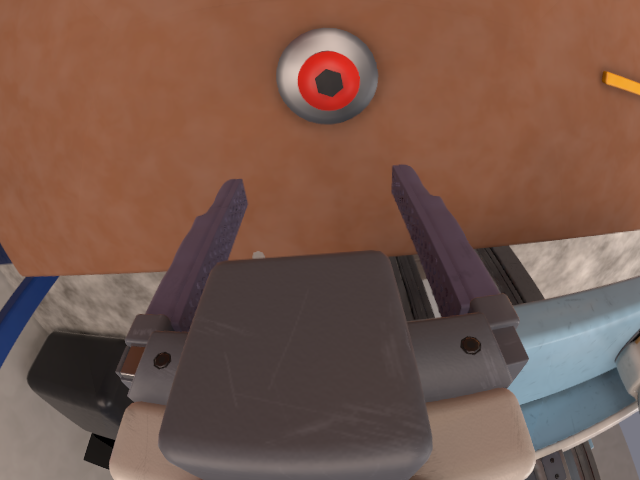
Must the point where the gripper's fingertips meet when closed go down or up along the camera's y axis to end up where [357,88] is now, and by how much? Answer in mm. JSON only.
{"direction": "up", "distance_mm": 86}

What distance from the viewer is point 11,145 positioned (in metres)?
0.258

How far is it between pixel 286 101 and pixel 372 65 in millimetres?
83

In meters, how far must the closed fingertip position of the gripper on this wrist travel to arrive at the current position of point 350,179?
0.153

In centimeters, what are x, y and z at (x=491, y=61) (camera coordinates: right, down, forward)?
(16.7, -17.3, 23.2)

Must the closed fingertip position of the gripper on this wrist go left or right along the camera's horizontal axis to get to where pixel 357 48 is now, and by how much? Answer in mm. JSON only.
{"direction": "right", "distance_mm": 33}

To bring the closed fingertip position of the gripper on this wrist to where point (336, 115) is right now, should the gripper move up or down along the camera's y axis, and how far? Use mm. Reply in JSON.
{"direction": "up", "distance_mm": 81}

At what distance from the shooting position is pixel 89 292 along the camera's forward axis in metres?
1.698

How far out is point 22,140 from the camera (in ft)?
0.845

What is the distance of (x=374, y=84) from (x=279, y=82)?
84 millimetres

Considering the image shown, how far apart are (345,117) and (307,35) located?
0.082 metres

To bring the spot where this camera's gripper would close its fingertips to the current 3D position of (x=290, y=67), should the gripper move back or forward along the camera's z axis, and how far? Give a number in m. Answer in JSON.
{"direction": "forward", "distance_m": 0.069}

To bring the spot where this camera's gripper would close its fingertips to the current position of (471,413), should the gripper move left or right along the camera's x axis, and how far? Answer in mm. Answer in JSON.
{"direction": "right", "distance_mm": 28}

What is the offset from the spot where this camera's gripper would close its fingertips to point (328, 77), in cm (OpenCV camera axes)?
(0.7, -8.6, 3.5)

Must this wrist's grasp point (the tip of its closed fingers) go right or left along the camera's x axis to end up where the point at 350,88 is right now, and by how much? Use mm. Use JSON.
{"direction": "right", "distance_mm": 24}

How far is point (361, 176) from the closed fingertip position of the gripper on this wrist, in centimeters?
15.5

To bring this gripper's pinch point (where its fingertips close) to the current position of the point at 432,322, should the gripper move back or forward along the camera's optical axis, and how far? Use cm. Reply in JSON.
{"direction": "back", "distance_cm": 10.3}

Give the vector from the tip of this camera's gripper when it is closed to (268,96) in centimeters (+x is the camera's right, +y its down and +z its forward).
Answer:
(-4.6, -10.2, 9.5)

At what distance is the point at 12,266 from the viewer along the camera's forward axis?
1.579 m

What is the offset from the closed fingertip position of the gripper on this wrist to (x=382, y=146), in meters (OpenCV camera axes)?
(0.063, -0.062, 0.125)
